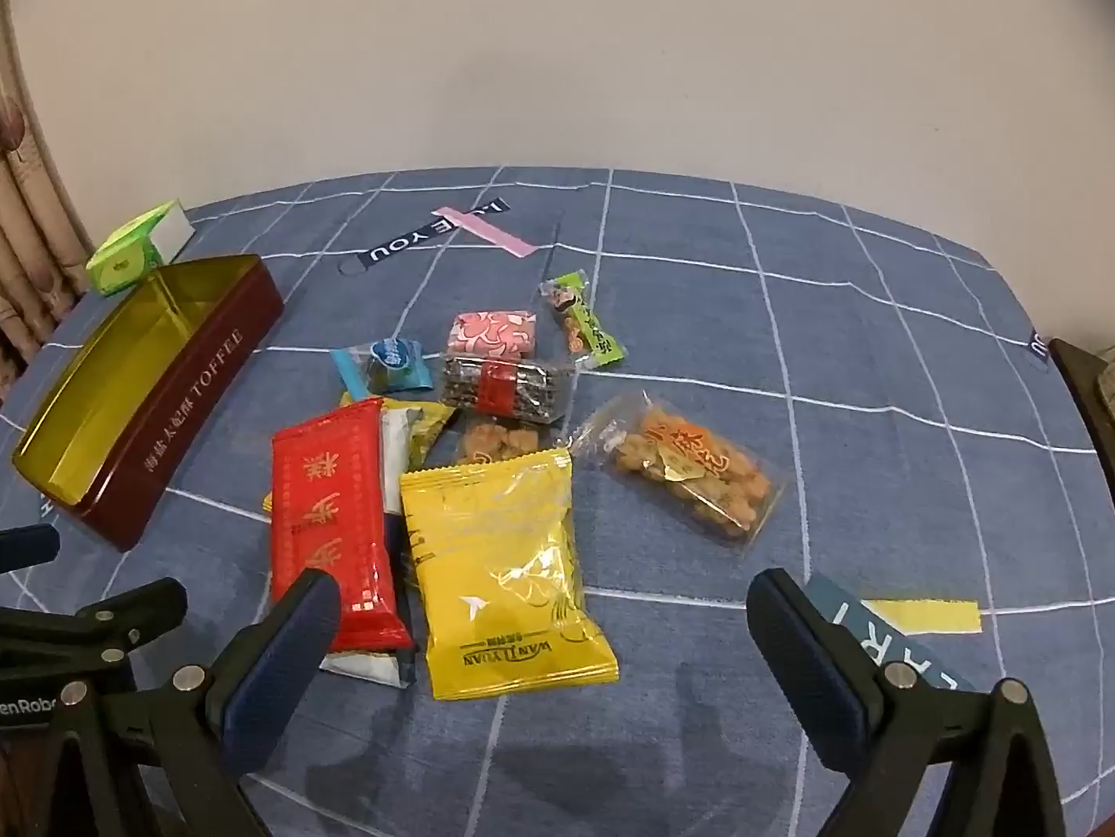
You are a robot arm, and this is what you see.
- Would taping a card over the left half of the image leave the red packet at (330, 520) mostly uncovered?
- No
- Trimming the picture strip by strip from its bottom, does the pink candy at (491, 335) survive longer than the red packet at (330, 520)?
- Yes
- If you slide a card upward over the picture from the bottom, which of the blue candy at (385, 363) or the yellow packet at (507, 575) disappears sooner?
- The yellow packet
